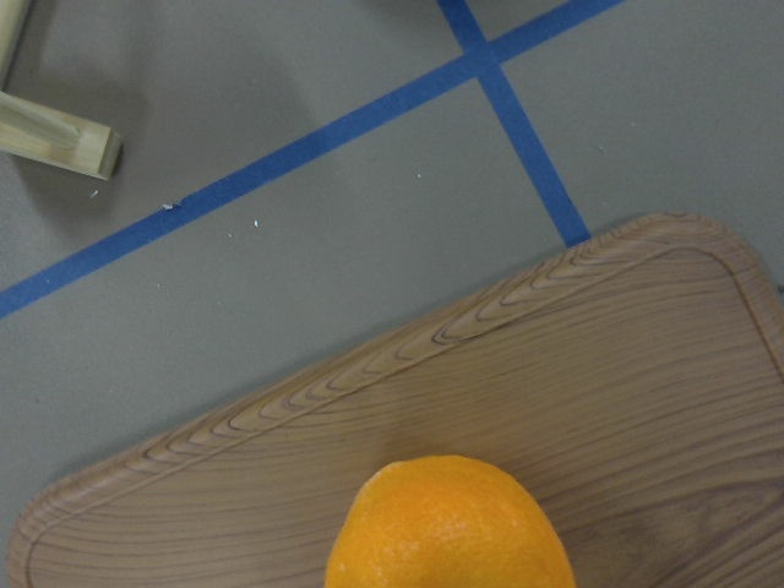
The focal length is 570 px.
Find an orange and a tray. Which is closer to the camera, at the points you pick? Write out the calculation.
Orange: at (439, 521), depth ≈ 15.1 cm
Tray: at (614, 373), depth ≈ 19.9 cm
Depths: 15.1 < 19.9
Closer: orange
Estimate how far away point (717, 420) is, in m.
0.196
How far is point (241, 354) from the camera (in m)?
0.222
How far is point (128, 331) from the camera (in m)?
0.225
